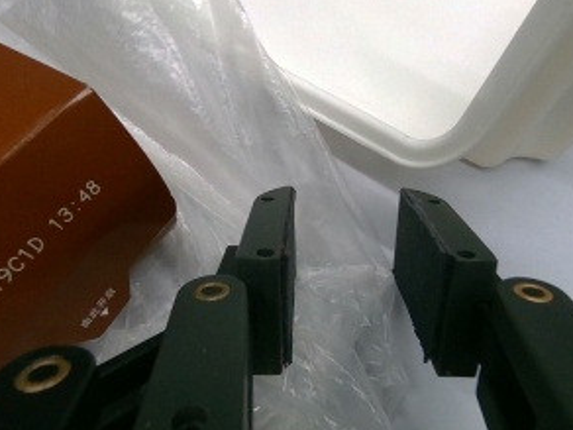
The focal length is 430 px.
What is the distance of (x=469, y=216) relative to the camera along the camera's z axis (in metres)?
0.120

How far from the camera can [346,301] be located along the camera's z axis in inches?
3.74

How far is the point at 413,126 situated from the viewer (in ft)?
0.447

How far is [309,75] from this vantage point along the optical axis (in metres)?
0.146

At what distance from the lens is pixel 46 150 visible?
0.237 ft

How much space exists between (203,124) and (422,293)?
0.263 ft

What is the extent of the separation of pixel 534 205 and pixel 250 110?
89mm

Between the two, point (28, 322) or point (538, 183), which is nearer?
point (28, 322)

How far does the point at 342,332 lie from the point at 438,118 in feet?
0.273

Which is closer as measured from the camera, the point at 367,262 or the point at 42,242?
the point at 42,242

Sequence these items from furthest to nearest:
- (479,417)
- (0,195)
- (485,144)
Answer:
(485,144) > (479,417) > (0,195)

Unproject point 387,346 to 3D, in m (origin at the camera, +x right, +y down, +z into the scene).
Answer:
(0.023, 0.029, 0.094)

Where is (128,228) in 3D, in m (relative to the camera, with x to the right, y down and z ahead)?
(-0.034, 0.003, 0.095)

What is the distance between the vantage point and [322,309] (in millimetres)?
94

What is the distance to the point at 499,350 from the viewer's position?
0.062 metres

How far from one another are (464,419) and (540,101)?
0.075 m

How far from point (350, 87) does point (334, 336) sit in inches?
3.48

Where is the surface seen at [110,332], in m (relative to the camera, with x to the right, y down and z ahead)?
(-0.037, 0.025, 0.093)

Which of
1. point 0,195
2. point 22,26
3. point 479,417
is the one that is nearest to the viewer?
point 0,195

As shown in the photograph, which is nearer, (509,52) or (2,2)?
(509,52)

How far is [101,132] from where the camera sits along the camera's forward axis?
0.261 ft

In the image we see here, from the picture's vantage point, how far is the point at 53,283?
8.3 centimetres

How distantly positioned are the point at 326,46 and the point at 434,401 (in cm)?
12.1
